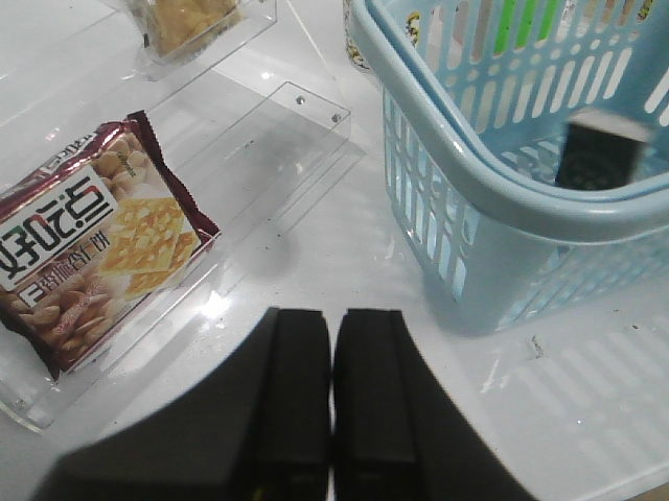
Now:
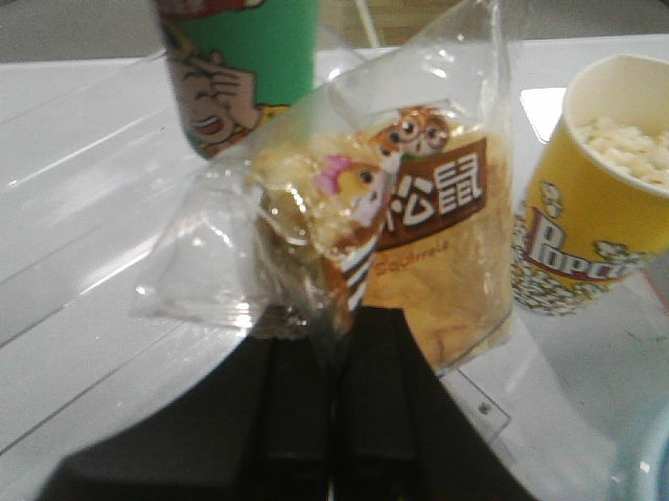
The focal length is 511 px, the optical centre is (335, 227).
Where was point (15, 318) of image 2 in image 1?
out of view
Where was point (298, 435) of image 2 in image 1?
on the gripper
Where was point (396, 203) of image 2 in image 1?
out of view
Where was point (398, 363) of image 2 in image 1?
on the gripper
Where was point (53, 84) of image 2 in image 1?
out of view
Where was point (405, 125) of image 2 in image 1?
out of view
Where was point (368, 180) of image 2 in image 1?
out of view
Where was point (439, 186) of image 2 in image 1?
out of view
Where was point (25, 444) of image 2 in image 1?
out of view
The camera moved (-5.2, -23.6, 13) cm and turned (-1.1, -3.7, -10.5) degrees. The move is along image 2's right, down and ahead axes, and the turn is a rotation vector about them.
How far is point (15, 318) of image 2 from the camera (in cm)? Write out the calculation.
Same point in image 1: out of view, so can't triangulate
Depth by eye ≈ 39.9 cm
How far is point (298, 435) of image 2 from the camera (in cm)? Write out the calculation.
Same point in image 1: it moves with the camera, so can't triangulate
Depth by eye ≈ 7.6 cm
